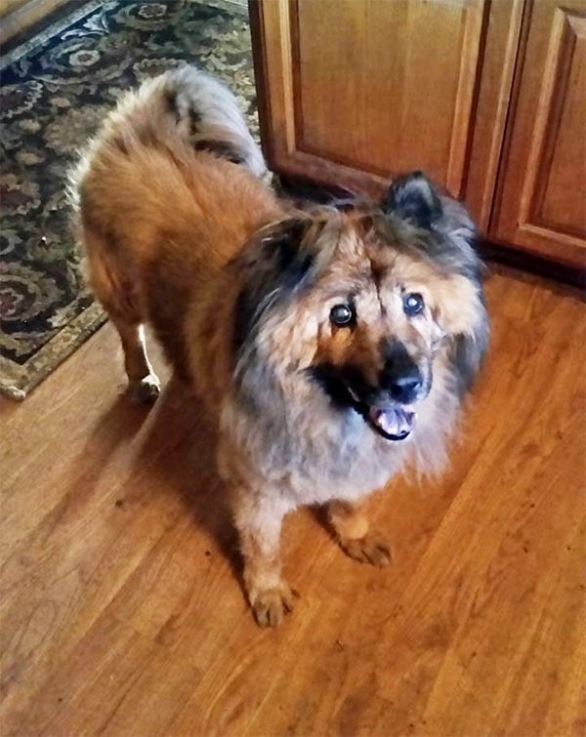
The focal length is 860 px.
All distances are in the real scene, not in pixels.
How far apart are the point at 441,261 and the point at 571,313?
3.21 ft

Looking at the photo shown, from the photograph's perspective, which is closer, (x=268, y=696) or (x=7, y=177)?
(x=268, y=696)

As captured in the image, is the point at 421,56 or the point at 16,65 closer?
the point at 421,56

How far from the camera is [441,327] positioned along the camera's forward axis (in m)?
1.24

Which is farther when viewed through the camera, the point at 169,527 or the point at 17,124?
the point at 17,124

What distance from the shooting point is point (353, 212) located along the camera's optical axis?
1.16 m

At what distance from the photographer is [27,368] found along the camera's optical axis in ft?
6.46

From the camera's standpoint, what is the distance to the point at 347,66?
6.32ft

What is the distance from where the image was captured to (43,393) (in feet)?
6.35

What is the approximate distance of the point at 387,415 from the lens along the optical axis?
1262 mm

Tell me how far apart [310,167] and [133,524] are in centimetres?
101

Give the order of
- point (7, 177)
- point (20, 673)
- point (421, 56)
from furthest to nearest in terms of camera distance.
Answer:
1. point (7, 177)
2. point (421, 56)
3. point (20, 673)

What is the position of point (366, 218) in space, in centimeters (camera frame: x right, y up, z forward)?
(10, 20, 115)

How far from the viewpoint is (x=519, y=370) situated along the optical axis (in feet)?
6.38

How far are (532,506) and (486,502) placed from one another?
0.09m

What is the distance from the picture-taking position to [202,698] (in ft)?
4.89

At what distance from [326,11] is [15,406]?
110 cm

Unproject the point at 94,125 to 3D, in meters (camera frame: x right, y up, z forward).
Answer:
(-0.58, 0.71, 2.52)

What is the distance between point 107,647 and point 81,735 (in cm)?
15

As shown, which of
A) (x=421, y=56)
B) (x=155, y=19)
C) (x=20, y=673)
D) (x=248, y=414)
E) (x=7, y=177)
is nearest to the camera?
(x=248, y=414)

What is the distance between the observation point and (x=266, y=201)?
1501 millimetres

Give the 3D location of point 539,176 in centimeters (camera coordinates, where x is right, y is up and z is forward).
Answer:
(54, 42, 189)

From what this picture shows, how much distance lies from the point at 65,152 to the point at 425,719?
180 centimetres
